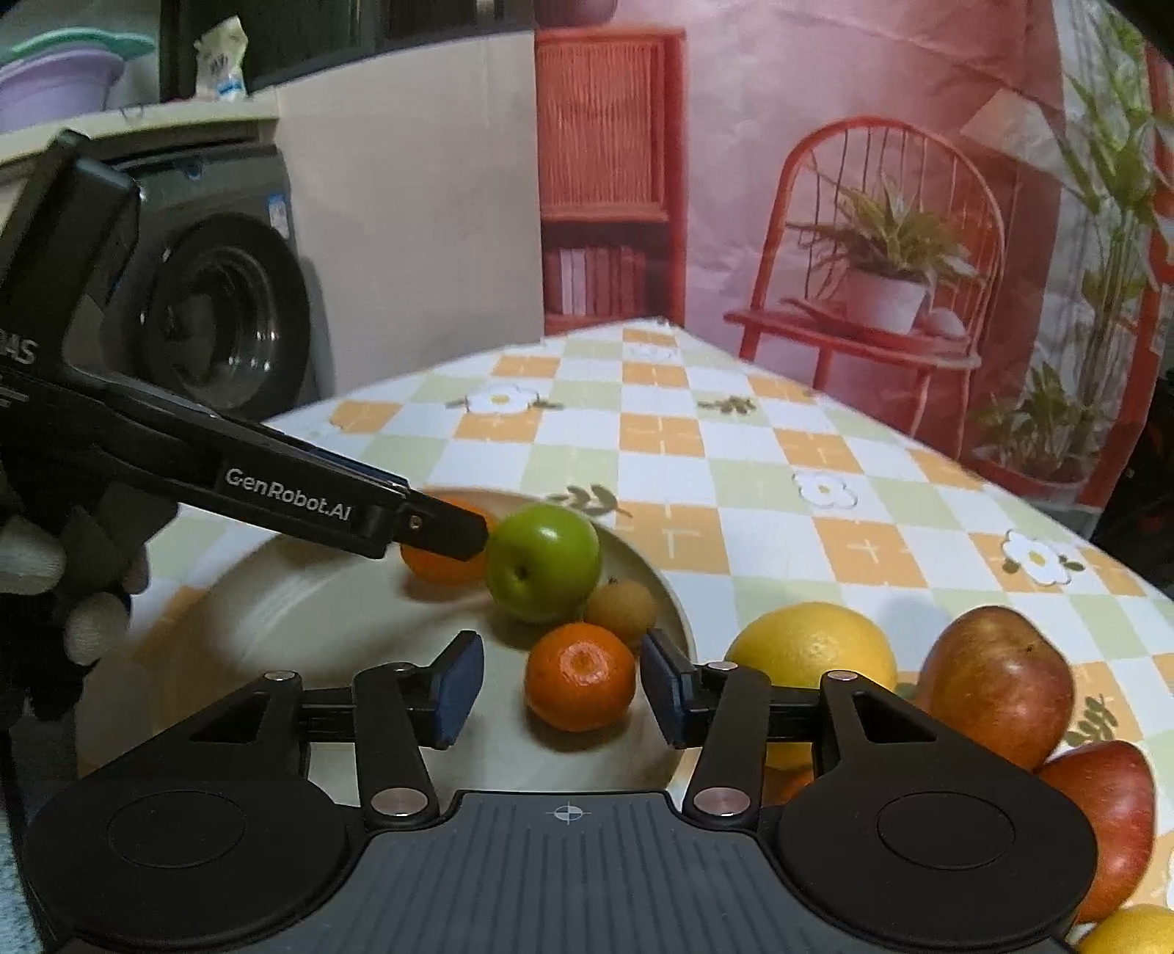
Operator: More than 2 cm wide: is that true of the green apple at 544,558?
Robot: yes
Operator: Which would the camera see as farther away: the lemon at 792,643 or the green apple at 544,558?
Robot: the green apple
